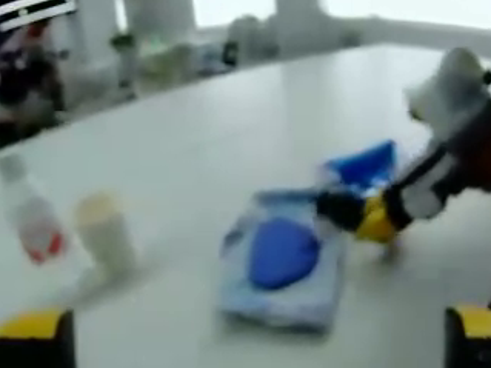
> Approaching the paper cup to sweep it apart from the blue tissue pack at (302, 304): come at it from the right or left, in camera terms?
right
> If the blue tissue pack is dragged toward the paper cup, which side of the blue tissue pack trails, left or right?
right
